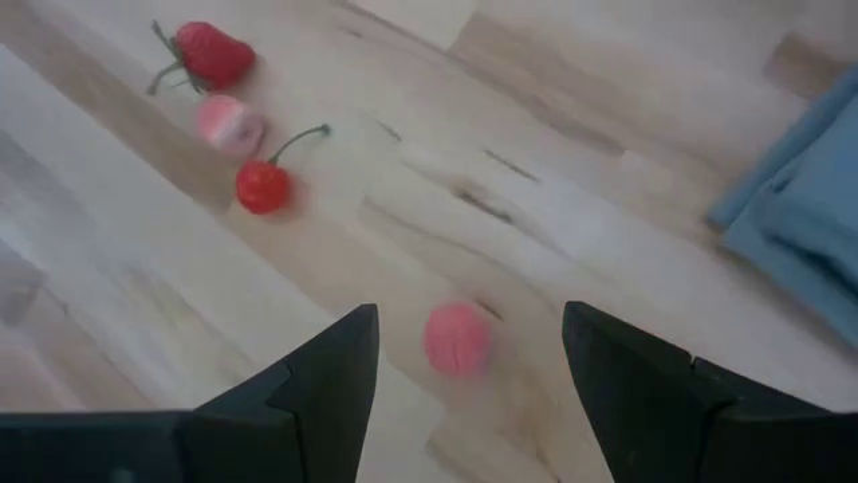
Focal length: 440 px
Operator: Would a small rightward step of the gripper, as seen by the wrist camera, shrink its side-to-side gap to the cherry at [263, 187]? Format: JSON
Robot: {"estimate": "no"}
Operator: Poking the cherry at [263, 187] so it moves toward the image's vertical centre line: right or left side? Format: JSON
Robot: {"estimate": "left"}
